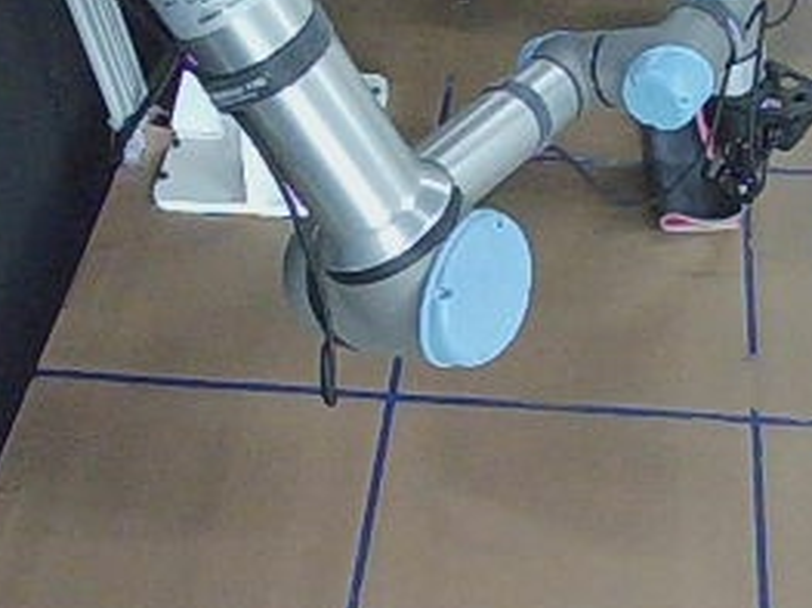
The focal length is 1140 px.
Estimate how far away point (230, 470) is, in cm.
119.9
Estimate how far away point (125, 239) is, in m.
1.394
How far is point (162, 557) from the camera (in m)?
1.146
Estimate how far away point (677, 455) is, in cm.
121.4
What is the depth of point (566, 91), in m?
1.122
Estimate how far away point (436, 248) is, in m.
0.801
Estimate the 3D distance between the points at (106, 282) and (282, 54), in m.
0.746
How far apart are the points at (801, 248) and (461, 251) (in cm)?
70.7
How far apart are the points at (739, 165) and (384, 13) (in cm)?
66.0
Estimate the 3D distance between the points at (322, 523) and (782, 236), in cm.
66.2
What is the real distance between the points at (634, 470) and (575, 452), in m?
0.066
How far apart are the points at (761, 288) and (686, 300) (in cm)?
9.1
